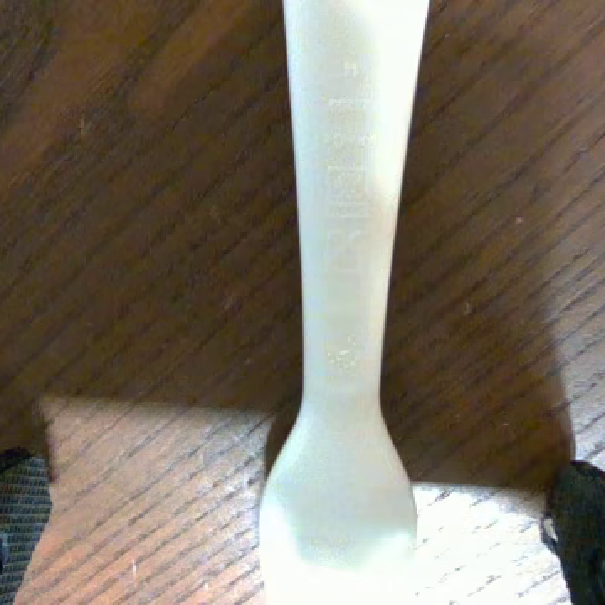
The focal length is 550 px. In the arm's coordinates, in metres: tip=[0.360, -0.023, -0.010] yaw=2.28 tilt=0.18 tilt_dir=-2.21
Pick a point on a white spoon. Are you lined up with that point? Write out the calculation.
White spoon: pixel (340, 510)
Where the gripper would land: (294, 500)
Error right in the image ≈ 0.008 m
Error up in the image ≈ 0.003 m
Image right, in the arm's axes = (cos(yaw), sin(yaw)) = (cos(2.28), sin(2.28)) = (-0.651, 0.759)
Image up, in the arm's axes = (-sin(yaw), cos(yaw)) = (-0.759, -0.651)
Move = error right * image right + error up * image up = 0.008 * (-0.651, 0.759) + 0.003 * (-0.759, -0.651) = (-0.007, 0.004) m
New position = tip + move = (0.360, -0.023) + (-0.007, 0.004) = (0.353, -0.019) m
Distance to move = sqrt((-0.007)^2 + 0.004^2) = 0.008 m
Lined up (within 0.02 m)? 0.008 < 0.02, so yes
